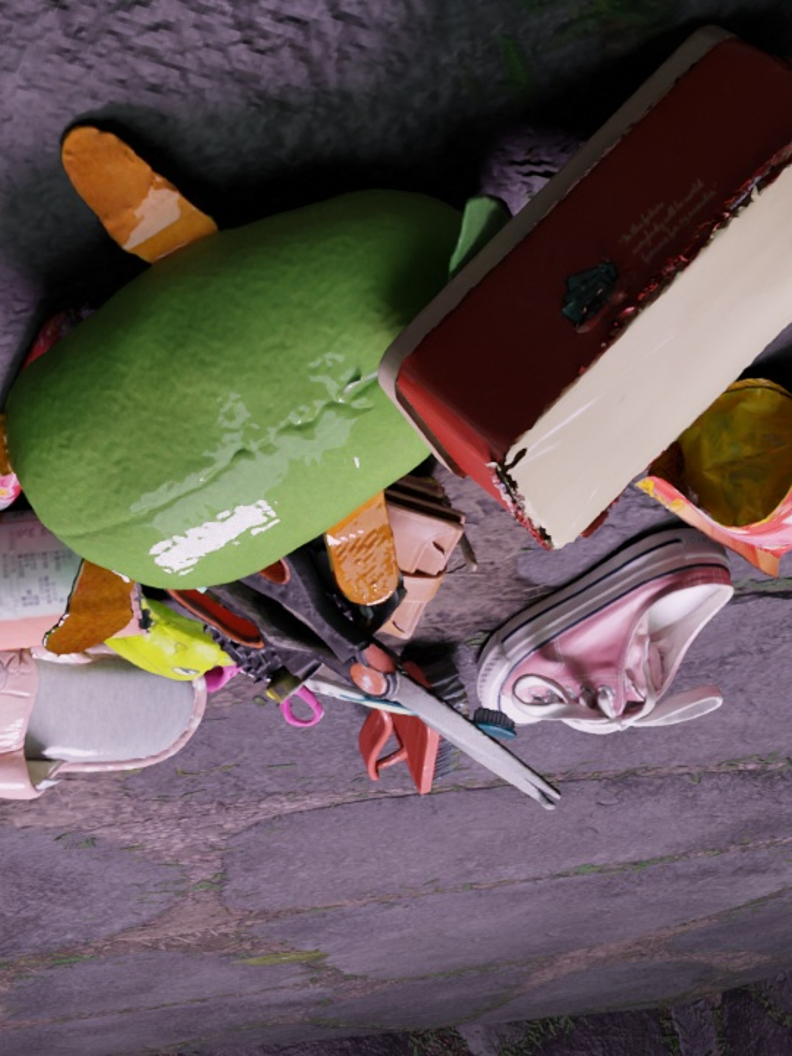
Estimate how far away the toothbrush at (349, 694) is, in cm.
87.2
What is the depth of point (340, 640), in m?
0.592
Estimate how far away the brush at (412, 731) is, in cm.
94.7
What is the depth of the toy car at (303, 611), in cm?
65.9
